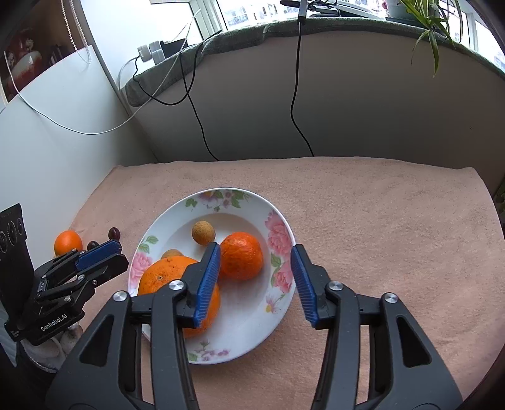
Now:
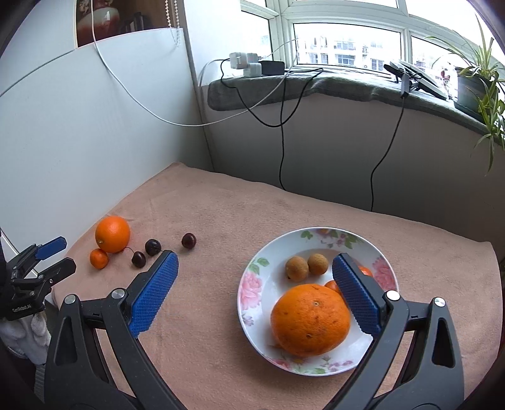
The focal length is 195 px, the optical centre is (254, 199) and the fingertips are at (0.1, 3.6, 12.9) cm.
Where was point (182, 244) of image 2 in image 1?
[110, 239]
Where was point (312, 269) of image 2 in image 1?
[196, 240]
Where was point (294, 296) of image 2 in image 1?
[147, 271]
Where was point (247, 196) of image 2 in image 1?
[160, 178]
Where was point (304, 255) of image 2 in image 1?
[191, 225]
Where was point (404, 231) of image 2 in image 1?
[333, 171]
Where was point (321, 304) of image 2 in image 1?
[164, 277]
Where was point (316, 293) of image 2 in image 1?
[165, 266]
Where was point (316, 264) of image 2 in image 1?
[195, 233]
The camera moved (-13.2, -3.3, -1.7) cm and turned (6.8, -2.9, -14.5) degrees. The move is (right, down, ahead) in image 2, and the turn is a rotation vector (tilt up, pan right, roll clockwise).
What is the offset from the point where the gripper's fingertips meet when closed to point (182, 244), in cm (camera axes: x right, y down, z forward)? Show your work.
Same point in image 1: (110, 239)
Lens distortion: too large to triangulate
Depth ≈ 27.9 cm
Right of the camera ≈ -11.0 cm
Down from the camera ≈ 6.9 cm
Offset = (right, down, depth) − fingertips = (-11.0, 6.9, 27.9) − (0.1, 3.6, 12.9) = (-11.1, 3.3, 15.0) cm
Is that point where the fingertips would close? no
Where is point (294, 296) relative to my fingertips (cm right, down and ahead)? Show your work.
Same point in image 1: (147, 271)
Lens distortion: too large to triangulate
Depth ≈ 15.4 cm
Right of the camera ≈ 3.6 cm
Down from the camera ≈ 8.5 cm
Offset = (right, down, depth) − fingertips = (3.6, 8.5, 15.4) − (0.1, 3.6, 12.9) = (3.5, 4.9, 2.5) cm
Is that point where the fingertips would close? no
